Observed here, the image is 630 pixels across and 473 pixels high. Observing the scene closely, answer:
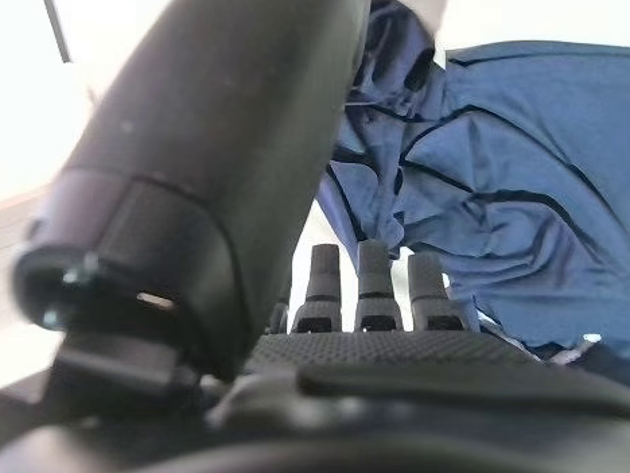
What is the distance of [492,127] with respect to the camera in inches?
12.00

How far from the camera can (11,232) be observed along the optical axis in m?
2.645

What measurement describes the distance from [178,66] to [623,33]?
0.300 meters

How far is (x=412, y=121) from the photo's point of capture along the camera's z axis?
351 mm

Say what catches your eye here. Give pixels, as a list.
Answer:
- blue cloth (527, 221)

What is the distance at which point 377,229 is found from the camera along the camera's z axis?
419mm

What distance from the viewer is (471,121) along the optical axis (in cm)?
31.2

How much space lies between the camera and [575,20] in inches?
10.40

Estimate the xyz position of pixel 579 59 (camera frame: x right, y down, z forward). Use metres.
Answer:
(0.169, -0.113, 0.261)

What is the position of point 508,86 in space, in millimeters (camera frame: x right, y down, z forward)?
(138, -107, 292)

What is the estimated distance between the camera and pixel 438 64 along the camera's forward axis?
13.01 inches

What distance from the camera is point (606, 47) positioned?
25.4cm
